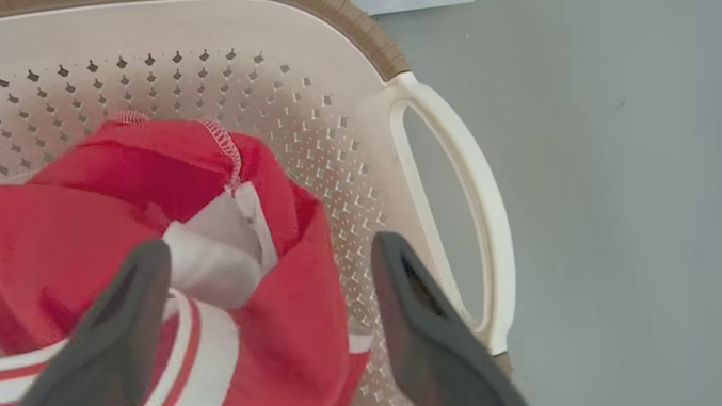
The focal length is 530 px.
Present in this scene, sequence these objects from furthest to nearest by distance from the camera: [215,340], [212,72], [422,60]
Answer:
[422,60] → [212,72] → [215,340]

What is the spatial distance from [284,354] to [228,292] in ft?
0.093

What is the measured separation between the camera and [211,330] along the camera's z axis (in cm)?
16.7

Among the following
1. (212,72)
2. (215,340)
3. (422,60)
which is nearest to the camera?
(215,340)

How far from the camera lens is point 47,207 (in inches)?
6.64

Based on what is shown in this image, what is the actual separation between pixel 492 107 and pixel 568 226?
0.308 ft

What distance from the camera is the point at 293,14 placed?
0.190 metres

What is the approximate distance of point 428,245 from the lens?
0.206m

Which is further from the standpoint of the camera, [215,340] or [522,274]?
[522,274]

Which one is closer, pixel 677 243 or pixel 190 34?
pixel 190 34

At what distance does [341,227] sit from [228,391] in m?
0.097

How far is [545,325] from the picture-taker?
0.353m

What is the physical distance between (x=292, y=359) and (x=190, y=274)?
44 millimetres

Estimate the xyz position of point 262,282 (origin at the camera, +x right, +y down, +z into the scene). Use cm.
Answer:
(-3.5, 2.8, 18.4)

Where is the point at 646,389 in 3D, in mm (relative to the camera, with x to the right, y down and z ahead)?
(183, 120, 373)

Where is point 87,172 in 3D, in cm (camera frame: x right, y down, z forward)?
(-10.3, -1.1, 18.6)

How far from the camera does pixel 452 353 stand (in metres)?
0.076

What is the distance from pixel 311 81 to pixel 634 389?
11.83 inches

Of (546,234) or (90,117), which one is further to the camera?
(546,234)

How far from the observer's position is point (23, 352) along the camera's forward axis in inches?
6.11

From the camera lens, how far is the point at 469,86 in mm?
362

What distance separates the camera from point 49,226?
0.166m

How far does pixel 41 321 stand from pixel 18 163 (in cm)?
10.6
